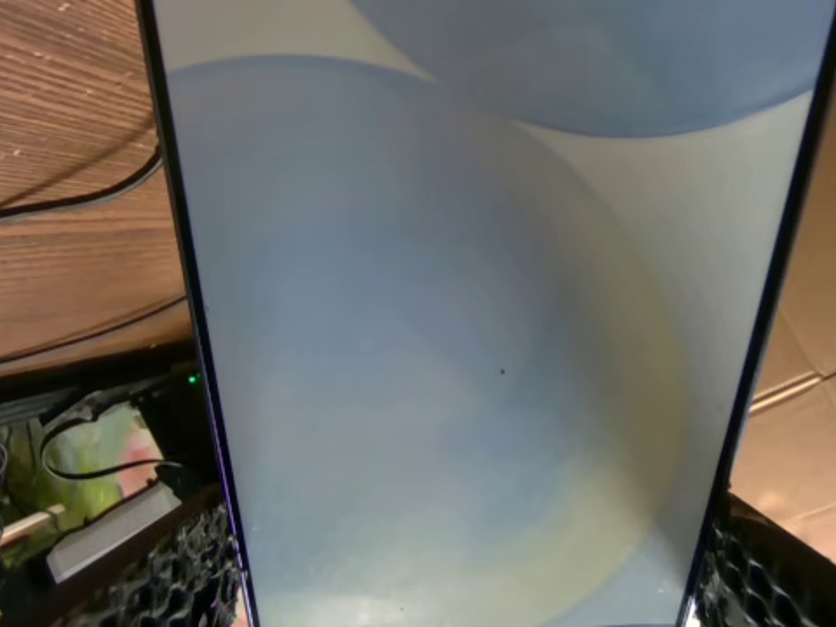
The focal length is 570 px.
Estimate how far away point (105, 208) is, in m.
0.26
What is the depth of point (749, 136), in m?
0.07
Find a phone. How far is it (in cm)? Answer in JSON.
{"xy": [486, 180], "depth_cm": 6.9}
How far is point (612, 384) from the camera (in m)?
0.08
